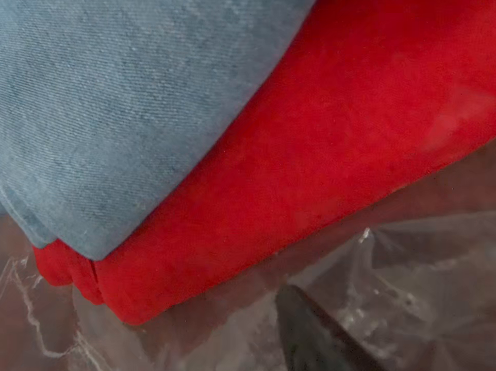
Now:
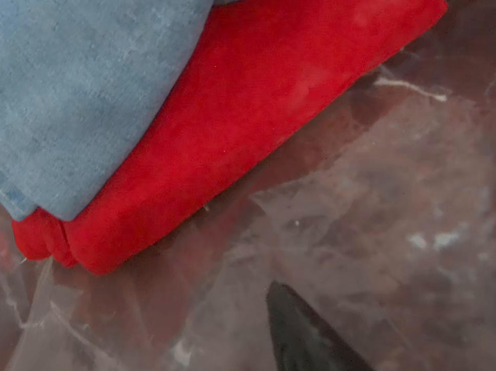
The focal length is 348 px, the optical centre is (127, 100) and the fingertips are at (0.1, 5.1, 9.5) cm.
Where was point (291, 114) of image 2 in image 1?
[423, 156]
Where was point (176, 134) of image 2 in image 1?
[246, 168]
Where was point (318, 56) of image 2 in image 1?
[481, 74]
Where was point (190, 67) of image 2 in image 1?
[274, 78]
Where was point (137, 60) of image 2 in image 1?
[199, 74]
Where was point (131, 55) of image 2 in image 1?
[190, 66]
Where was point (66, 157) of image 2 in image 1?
[96, 186]
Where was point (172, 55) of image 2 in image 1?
[251, 68]
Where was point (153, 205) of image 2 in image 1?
[209, 255]
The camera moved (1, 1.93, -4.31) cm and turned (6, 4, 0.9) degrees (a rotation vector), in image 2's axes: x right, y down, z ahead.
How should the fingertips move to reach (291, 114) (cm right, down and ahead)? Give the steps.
In image 1: (423, 156)
Lens distortion: small
Corrected for the turn = (423, 156) rotated by (-6, -4, -0.9) degrees = (390, 186)
Parallax in x = 390 − 291 = 99 px
Pixels from centre = 390 − 127 = 263 px
Depth = (focal length × move right − pixels from centre × move ahead) / parallax = (348 × 1 − 263 × (-4.31)) / 99 = (348 − (-1133.53)) / 99 = 1481.53 / 99 = 15.0 cm
Right of the camera = (x − centre x) × depth / focal length = (291 − 127) × 15.0 / 348 = 7.1 cm
Down from the camera = (y − centre y) × depth / focal length = (114 − 100) × 15.0 / 348 = 0.6 cm
Offset = (right, down, depth) − fingertips = (7.1, 0.6, 15.0) − (0.1, 5.1, 9.5) = (7.0, -4.5, 5.5) cm
Would closing now pinch that exact spot? no
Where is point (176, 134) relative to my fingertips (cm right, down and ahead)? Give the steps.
In image 1: (246, 168)
Lens distortion: small
Corrected for the turn = (246, 168) rotated by (-6, -4, -0.9) degrees = (223, 203)
Parallax in y = 203 − 134 = 69 px
Pixels from centre = 203 − 100 = 103 px
Depth = (focal length × move down − pixels from centre × move ahead) / parallax = (348 × 1.93 − 103 × (-4.31)) / 69 = (671.64 − (-443.93)) / 69 = 1115.57 / 69 = 16.2 cm
Right of the camera = (x − centre x) × depth / focal length = (176 − 127) × 16.2 / 348 = 2.3 cm
Down from the camera = (y − centre y) × depth / focal length = (134 − 100) × 16.2 / 348 = 1.6 cm
Offset = (right, down, depth) − fingertips = (2.3, 1.6, 16.2) − (0.1, 5.1, 9.5) = (2.2, -3.5, 6.7) cm
Would closing now pinch that exact spot? no
